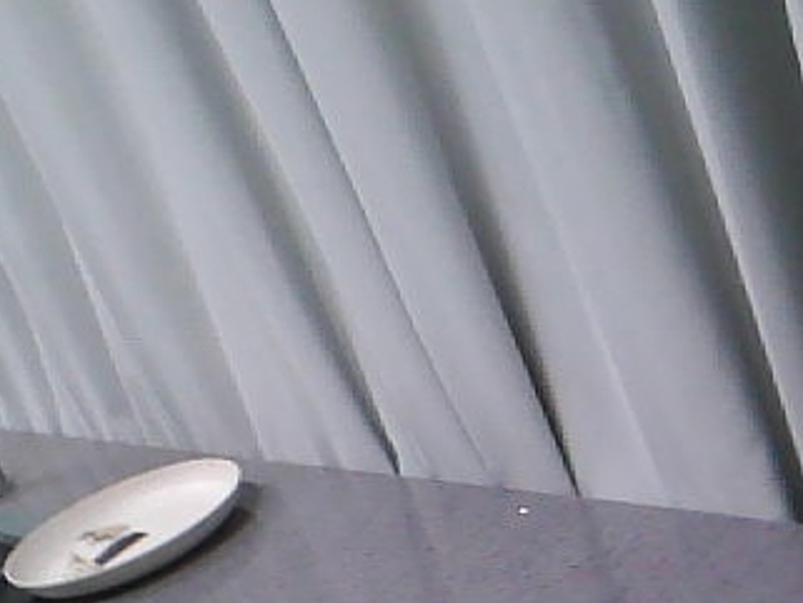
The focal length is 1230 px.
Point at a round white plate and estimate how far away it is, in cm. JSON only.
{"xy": [131, 526], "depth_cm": 111.9}
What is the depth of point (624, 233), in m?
0.754
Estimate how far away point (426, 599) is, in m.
0.846
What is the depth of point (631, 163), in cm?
73.6
